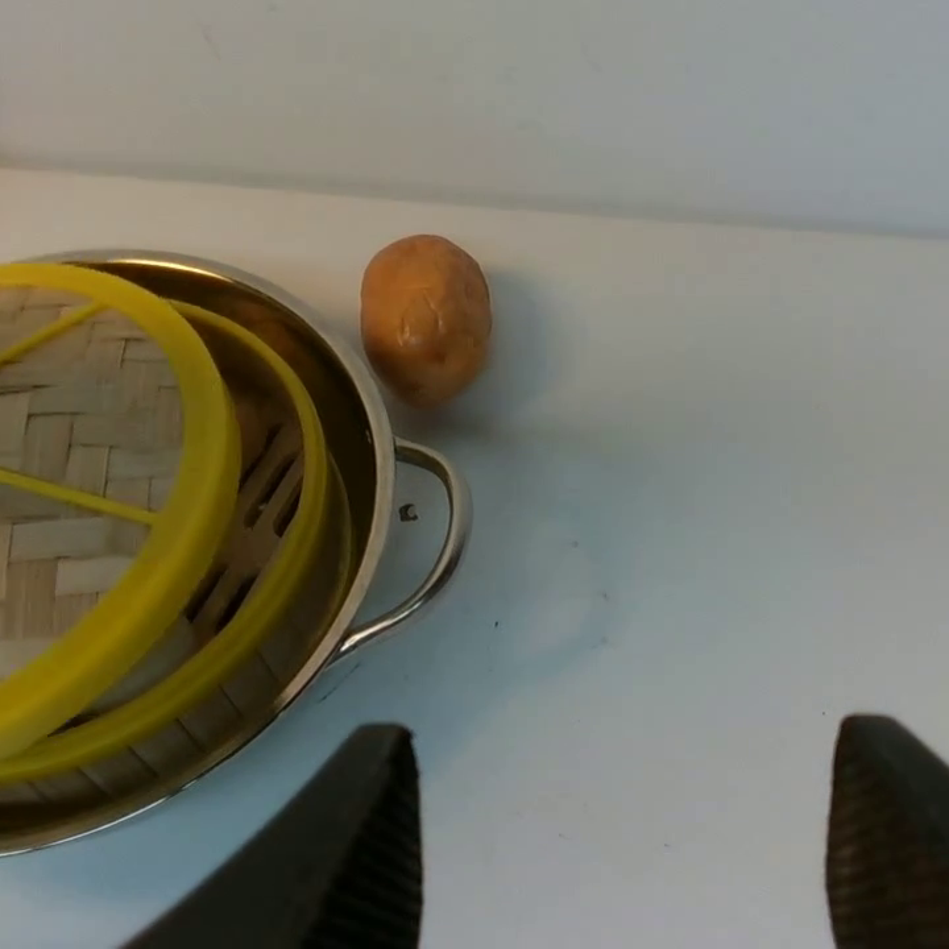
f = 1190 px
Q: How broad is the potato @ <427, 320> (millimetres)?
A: 59mm
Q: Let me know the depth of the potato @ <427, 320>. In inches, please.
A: 21.3in
